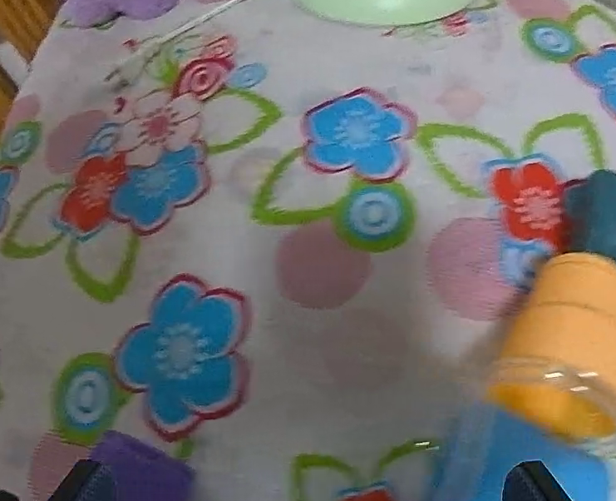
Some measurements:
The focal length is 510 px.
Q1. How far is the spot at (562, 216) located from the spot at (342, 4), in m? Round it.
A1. 0.25 metres

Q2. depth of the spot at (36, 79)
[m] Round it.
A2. 0.44 metres

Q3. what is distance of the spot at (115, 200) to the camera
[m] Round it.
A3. 0.34 metres

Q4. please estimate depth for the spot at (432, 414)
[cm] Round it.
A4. 25 centimetres

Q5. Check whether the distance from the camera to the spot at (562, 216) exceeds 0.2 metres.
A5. yes

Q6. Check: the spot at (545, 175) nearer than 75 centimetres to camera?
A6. yes

